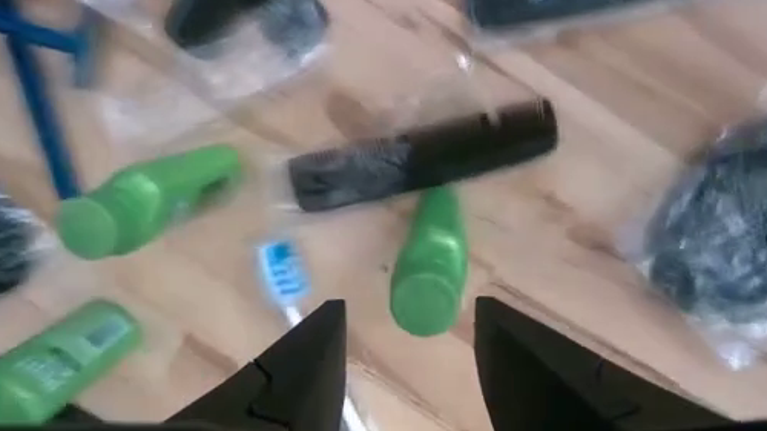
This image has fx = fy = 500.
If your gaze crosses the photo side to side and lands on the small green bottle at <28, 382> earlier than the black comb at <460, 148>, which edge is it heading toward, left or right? right
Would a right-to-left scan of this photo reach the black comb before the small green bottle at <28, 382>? yes
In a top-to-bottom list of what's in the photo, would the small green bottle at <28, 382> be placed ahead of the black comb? no
